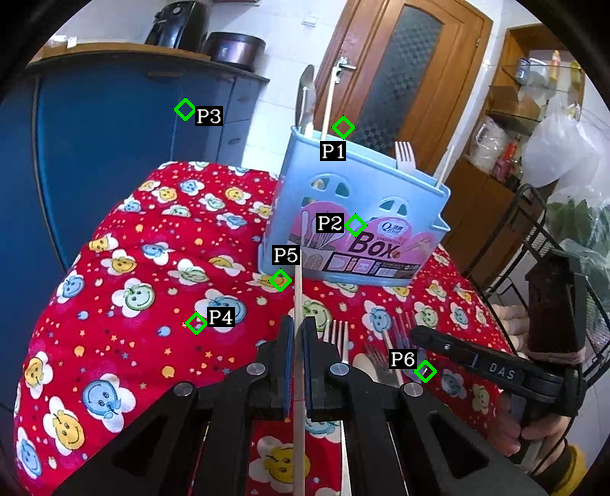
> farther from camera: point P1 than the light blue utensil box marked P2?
yes
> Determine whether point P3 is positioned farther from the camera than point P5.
yes
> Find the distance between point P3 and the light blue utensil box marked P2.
Around 0.719 m.
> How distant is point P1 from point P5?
I get 1.282 m.
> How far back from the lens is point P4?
The camera is 0.159 m from point P4.
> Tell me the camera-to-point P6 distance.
Roughly 0.189 m.
